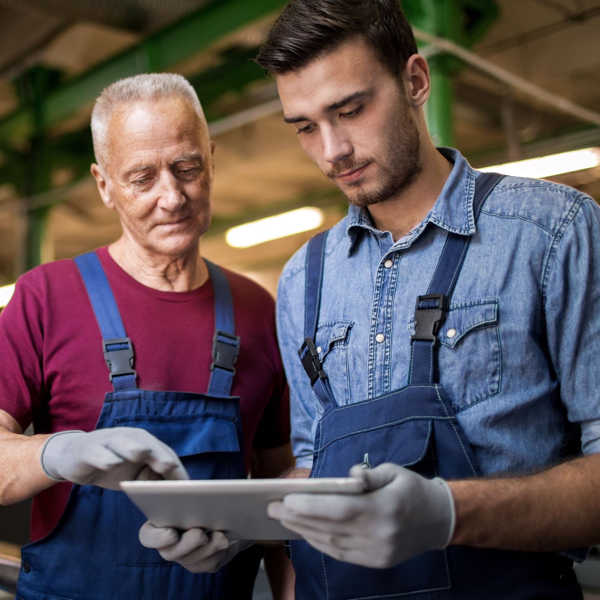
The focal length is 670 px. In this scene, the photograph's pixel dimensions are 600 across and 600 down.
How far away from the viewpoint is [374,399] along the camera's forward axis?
1362 millimetres

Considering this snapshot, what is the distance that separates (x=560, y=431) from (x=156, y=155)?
1.23 metres

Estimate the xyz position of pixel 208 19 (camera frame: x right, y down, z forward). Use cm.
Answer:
(-60, -182, 438)

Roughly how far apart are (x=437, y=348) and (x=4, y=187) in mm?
6827

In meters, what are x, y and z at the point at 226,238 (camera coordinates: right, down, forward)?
(-0.93, -0.78, 8.54)

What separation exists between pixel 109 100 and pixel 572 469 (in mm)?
1545

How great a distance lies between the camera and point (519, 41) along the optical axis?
602cm

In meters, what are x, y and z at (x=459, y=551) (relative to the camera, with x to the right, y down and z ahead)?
(0.29, 0.47, 1.24)

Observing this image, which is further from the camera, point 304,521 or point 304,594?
point 304,594

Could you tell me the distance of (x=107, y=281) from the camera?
185 centimetres

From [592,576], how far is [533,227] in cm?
215

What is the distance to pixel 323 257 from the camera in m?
1.70

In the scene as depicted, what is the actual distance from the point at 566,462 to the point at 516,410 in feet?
0.41

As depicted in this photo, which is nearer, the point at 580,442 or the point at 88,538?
the point at 580,442

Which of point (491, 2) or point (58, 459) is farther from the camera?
point (491, 2)

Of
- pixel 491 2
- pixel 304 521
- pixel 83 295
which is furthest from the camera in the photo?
pixel 491 2

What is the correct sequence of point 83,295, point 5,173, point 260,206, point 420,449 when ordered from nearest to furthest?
point 420,449, point 83,295, point 5,173, point 260,206

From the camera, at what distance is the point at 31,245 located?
21.2 feet

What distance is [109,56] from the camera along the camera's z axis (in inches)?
199

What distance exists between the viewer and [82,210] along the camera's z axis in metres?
9.41

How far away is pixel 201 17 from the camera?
442cm

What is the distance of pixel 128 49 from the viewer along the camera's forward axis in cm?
488

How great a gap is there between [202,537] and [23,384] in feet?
2.18
